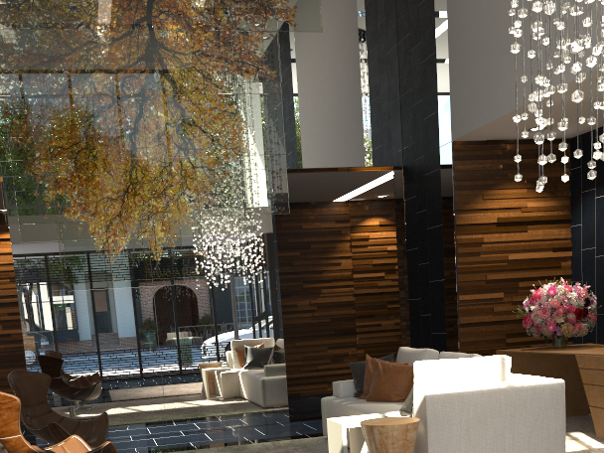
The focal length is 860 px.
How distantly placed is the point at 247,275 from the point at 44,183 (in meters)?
2.40

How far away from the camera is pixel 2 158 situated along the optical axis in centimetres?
838

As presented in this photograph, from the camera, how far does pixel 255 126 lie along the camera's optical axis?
8980 millimetres

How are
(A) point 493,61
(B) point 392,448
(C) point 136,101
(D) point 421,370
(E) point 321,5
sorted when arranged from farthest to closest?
(E) point 321,5
(C) point 136,101
(A) point 493,61
(D) point 421,370
(B) point 392,448

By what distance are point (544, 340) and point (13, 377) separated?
4918mm

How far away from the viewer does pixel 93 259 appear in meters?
8.47

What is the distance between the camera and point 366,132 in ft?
33.6

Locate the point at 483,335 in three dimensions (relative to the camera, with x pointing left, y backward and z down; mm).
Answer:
(-1864, -8843, 1085)

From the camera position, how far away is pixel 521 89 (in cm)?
763

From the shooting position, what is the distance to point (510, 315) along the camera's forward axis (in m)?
8.94

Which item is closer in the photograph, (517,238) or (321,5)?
(517,238)

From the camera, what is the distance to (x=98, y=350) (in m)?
9.26

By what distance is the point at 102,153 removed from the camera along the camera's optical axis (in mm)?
8602

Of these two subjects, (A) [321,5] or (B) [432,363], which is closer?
(B) [432,363]

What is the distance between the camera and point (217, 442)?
8.48 meters

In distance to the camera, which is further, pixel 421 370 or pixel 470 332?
pixel 470 332

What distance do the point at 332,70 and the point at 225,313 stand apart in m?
2.90

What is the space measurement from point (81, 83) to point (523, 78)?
5.18 metres

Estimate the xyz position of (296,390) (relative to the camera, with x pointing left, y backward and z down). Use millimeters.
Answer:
(86, -12699, 2390)

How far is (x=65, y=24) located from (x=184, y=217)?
1.96m

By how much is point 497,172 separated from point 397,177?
5.39ft

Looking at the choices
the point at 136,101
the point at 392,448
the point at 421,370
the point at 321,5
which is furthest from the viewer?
the point at 321,5

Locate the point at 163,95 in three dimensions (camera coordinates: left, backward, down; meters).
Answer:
(1.31, -8.79, -1.18)
